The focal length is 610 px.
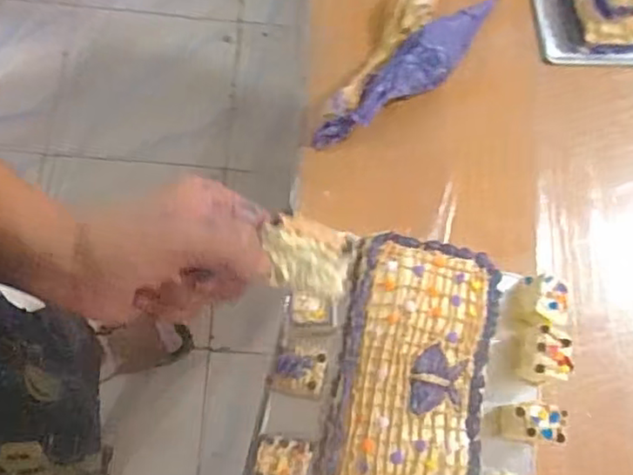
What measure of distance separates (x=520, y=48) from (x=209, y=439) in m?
0.893

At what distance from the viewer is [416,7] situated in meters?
0.611

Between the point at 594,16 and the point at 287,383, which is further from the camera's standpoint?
the point at 594,16

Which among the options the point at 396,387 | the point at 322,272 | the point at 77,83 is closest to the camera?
the point at 322,272

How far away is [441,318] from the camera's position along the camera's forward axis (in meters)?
0.451

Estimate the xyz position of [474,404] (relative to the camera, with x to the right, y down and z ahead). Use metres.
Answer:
(0.109, 0.116, 0.438)

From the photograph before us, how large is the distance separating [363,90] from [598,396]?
1.110 ft

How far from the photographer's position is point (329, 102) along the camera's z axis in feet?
1.844

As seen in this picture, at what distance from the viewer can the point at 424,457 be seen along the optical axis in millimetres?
419

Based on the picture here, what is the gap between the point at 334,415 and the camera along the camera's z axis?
43.8cm

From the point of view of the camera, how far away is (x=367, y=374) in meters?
0.440

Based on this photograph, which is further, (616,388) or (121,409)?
(121,409)

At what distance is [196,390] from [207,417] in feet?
0.184

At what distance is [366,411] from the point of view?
43.0 centimetres

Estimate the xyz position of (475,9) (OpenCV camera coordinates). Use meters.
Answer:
(0.161, -0.231, 0.617)

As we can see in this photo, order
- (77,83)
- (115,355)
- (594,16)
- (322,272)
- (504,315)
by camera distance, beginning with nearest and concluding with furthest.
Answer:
(322,272)
(504,315)
(594,16)
(115,355)
(77,83)

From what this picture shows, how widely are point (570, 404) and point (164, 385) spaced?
2.814 ft

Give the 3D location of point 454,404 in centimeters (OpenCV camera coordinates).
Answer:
(9.4, 11.5, 43.3)

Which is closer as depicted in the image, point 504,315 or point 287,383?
point 287,383

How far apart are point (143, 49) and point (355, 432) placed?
4.037 ft

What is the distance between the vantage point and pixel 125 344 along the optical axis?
1.112m

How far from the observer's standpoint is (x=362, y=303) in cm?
46.1

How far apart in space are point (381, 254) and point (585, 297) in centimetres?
21.1
